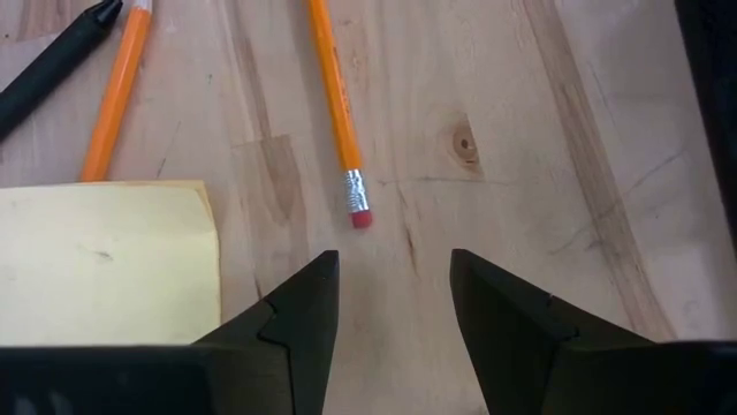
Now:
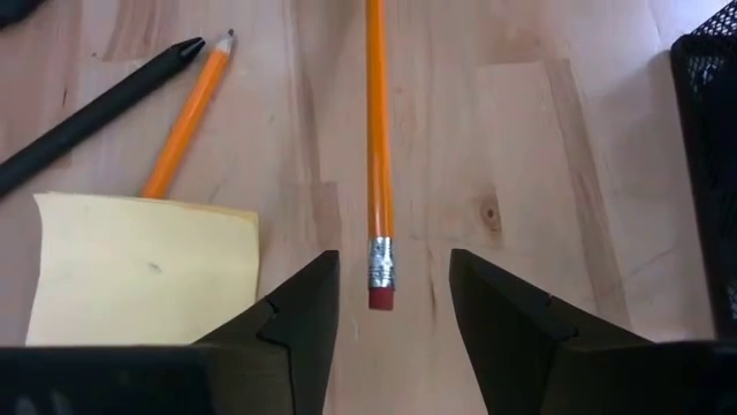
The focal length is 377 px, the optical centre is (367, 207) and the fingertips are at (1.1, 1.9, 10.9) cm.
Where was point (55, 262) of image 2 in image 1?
out of view
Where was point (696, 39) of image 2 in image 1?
out of view
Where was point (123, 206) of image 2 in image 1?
[57, 195]
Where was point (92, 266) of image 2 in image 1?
[37, 263]
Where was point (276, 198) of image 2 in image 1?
[228, 161]
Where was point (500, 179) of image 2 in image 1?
[471, 104]
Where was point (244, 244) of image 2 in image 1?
[196, 216]
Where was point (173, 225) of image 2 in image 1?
[114, 207]
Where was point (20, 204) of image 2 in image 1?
out of view
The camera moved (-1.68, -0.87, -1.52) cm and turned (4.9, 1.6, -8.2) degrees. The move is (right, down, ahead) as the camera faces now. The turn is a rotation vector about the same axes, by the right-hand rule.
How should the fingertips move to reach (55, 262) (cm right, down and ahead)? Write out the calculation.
In image 1: out of view, so can't triangulate
Estimated depth ≈ 13.5 cm
Right of the camera = (x - centre x) × depth / focal length = (55 - 367) × 13.5 / 377 = -11.2 cm
Down from the camera = (y - centre y) × depth / focal length = (262 - 207) × 13.5 / 377 = 2.0 cm
From the fingertips = (right, down, depth) - fingertips = (-11.2, 2.0, 13.5) - (1.1, 1.9, 10.9) = (-12.3, 0.1, 2.6) cm
Between the fingers? no
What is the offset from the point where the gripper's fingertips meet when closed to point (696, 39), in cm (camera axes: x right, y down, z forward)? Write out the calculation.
In image 1: out of view, so can't triangulate
Estimated depth ≈ 16.1 cm
Right of the camera ≈ 14.3 cm
Down from the camera ≈ -7.2 cm
From the fingertips = (right, down, depth) - fingertips = (14.3, -7.2, 16.1) - (1.1, 1.9, 10.9) = (13.2, -9.1, 5.2) cm
Between the fingers? no
